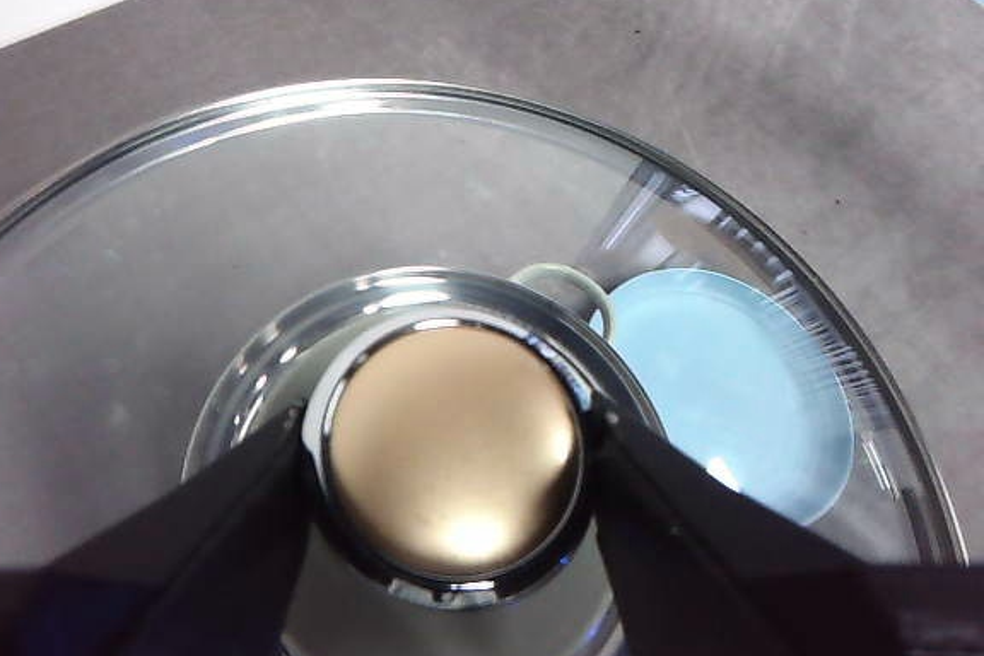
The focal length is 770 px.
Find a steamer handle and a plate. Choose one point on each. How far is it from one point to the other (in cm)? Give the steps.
Steamer handle: at (456, 443), depth ≈ 10.7 cm
Plate: at (745, 383), depth ≈ 56.8 cm
Difference across the image ≈ 22.4 cm
Depth difference = 56.8 − 10.7 = 46.1 cm
Straight-line distance = √(difference across the image² + depth difference²) = √(22.4² + 46.1²) = 51.3 cm
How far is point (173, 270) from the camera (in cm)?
56.2
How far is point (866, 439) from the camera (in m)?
0.192
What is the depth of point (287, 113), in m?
0.216
